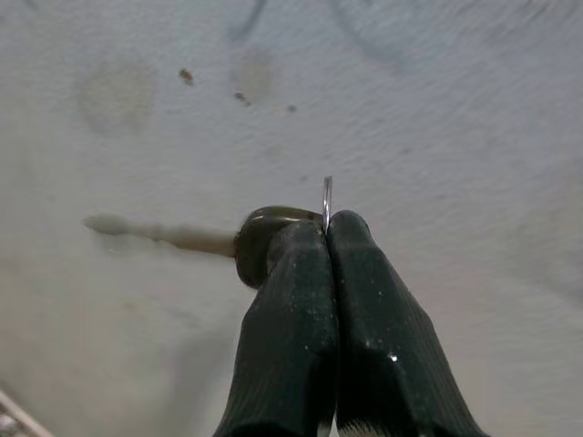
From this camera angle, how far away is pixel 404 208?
161 mm

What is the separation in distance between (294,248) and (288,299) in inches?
0.58

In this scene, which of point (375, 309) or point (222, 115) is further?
point (222, 115)

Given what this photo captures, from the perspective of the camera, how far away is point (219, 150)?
193 mm

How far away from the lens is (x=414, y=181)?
0.15 m

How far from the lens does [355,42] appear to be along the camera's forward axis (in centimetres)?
14.0

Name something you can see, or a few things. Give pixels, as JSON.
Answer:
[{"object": "key", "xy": [265, 238]}]

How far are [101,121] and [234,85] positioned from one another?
106mm

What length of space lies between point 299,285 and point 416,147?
10.3cm

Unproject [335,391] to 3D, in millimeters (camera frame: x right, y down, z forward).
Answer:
(7, 30, 61)

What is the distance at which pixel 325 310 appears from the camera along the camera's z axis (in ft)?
0.20

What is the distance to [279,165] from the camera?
7.03 inches

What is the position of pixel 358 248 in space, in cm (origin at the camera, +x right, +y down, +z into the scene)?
(1.4, 0.7, 7.6)

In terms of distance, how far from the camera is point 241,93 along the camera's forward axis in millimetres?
175

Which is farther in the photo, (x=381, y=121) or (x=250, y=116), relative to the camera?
(x=250, y=116)

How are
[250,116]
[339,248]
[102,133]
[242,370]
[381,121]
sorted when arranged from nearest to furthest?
[242,370] < [339,248] < [381,121] < [250,116] < [102,133]

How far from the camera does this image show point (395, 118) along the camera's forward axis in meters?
0.15
